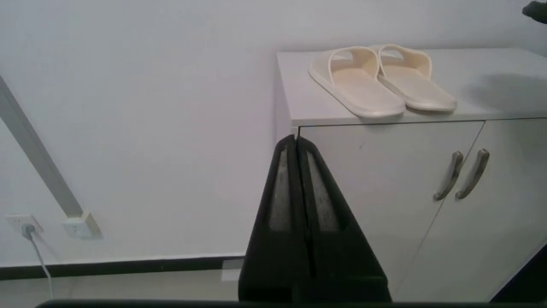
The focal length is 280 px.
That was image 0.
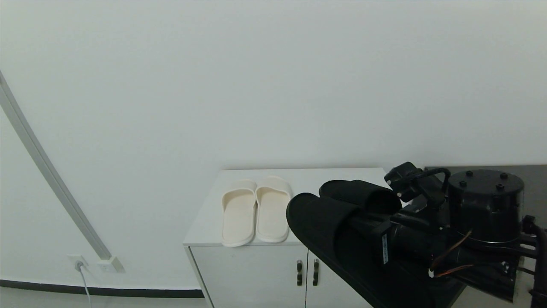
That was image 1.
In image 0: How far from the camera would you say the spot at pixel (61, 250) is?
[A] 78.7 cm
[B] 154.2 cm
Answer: [A]
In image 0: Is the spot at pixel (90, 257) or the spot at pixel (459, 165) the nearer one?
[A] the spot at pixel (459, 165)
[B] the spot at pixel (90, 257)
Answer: [A]
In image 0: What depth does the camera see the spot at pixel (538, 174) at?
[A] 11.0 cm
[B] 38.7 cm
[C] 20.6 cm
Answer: [B]
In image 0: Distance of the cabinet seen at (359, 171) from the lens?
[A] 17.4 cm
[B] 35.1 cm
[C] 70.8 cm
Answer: [B]
